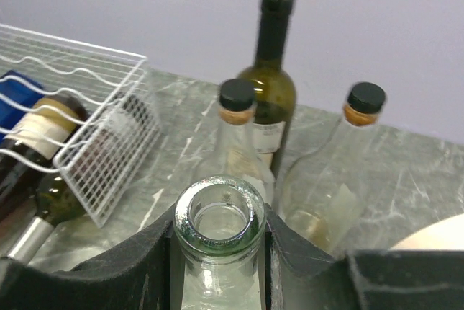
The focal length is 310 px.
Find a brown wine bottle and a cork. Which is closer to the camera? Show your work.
Brown wine bottle: pixel (5, 183), depth ≈ 40.9 cm
Cork: pixel (361, 119), depth ≈ 24.6 cm
Comparison: 24.6 < 40.9
Closer to the camera: cork
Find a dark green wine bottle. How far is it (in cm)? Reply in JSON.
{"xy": [60, 209], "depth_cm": 39.3}
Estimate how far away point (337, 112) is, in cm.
60.7
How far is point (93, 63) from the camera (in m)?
0.471
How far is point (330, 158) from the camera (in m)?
0.289
